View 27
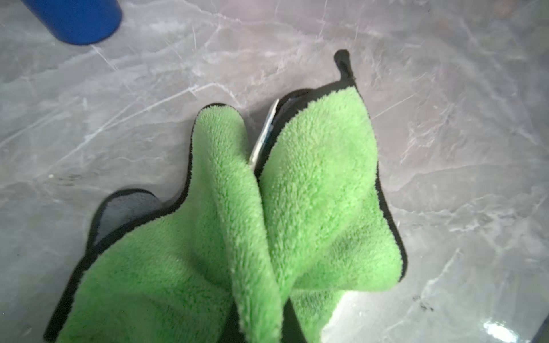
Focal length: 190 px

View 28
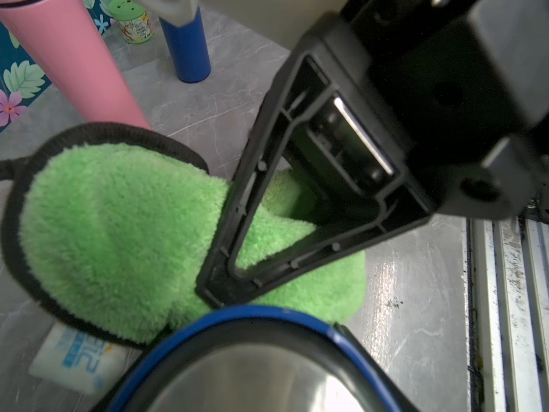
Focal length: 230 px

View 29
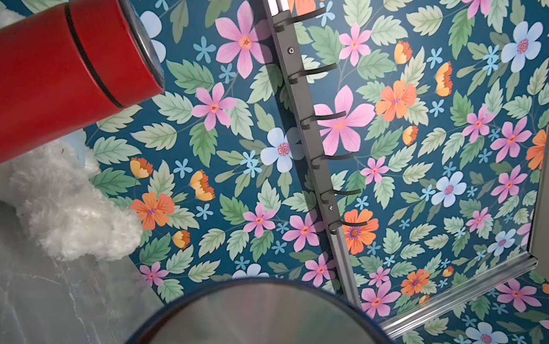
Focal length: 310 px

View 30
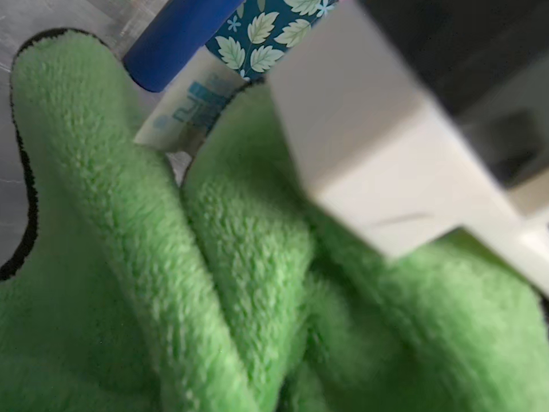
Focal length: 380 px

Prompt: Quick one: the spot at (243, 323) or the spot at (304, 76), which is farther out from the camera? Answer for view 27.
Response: the spot at (304, 76)

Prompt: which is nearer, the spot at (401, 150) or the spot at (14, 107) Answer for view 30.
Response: the spot at (401, 150)

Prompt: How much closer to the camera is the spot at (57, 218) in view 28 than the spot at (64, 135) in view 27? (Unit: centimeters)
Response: 8.8 cm

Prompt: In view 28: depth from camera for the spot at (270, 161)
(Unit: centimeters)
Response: 7.3 cm

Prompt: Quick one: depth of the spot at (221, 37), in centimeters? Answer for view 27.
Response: 19.7 cm

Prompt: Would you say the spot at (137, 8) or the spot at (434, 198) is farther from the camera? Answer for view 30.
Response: the spot at (137, 8)

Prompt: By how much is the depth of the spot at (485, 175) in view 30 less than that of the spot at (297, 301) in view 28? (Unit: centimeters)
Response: 3.2 cm

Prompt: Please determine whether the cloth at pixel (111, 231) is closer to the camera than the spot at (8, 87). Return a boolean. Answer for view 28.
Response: true

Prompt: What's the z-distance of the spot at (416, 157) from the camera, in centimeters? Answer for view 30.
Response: 4.7 cm

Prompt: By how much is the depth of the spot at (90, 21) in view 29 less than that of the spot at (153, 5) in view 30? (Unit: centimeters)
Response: 42.7 cm

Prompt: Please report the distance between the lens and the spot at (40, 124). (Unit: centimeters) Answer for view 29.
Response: 18.6 cm

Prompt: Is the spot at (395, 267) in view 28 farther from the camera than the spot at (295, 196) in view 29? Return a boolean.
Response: false

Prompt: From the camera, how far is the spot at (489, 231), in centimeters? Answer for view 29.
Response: 82.4 cm

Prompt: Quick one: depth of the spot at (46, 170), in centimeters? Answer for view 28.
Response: 6.7 cm

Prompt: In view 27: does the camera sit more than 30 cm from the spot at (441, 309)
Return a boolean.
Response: false

